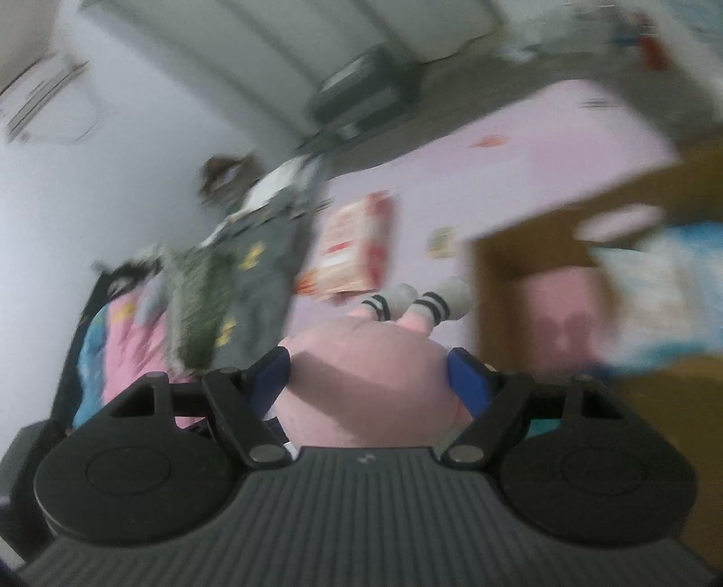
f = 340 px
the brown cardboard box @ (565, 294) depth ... 285 mm.
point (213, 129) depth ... 2565 mm.
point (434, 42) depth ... 1726 mm.
